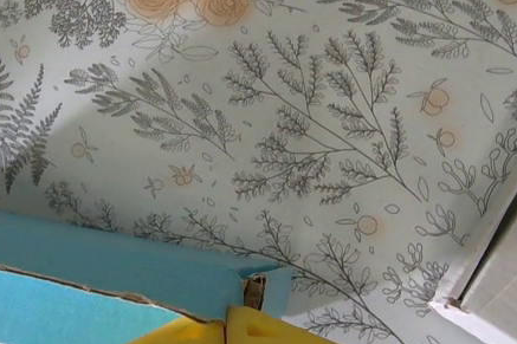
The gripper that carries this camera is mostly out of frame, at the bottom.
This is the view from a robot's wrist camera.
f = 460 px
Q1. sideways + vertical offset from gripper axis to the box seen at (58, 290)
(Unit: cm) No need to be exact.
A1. 4 to the left; 0 up

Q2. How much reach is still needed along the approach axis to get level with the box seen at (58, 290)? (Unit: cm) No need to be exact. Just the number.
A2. 1

